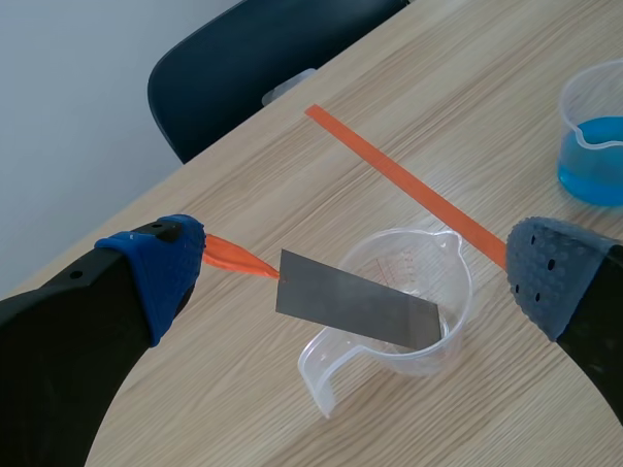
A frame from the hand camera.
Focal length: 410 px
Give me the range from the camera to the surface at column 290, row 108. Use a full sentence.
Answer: The distance from the camera to the surface at column 290, row 108 comes out to 56.3 centimeters.
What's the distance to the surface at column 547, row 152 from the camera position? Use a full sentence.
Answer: The distance from the camera to the surface at column 547, row 152 is 38.8 centimeters.
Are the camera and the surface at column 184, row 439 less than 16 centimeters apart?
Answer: Nope.
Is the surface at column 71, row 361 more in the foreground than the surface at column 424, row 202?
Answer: Yep.
